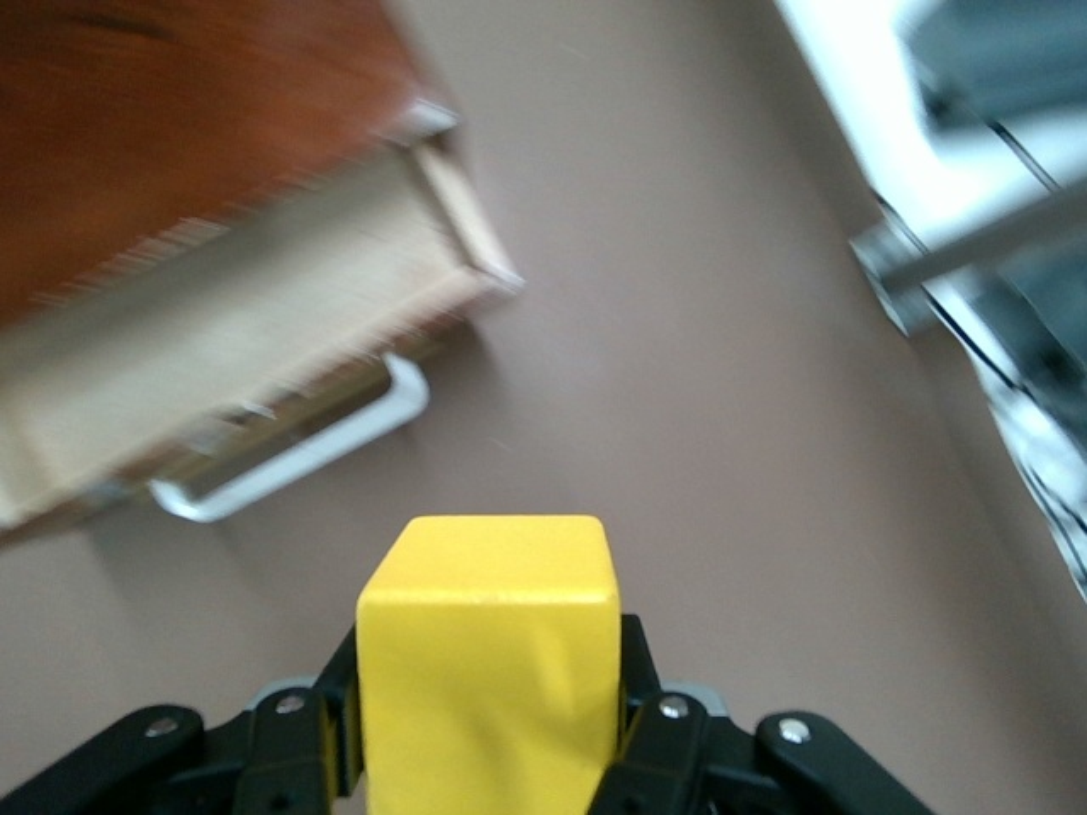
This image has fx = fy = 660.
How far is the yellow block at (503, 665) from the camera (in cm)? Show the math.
True size: about 5.0 cm
Opposite edges: (360, 665), (619, 665)
Apparent size = 619 - 360 = 259 px
Distance = focal length * true size / apparent size = 660 * 5.0 / 259 = 12.7 cm
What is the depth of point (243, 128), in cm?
34.6
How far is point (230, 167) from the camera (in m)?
0.344
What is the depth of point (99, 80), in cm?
34.0
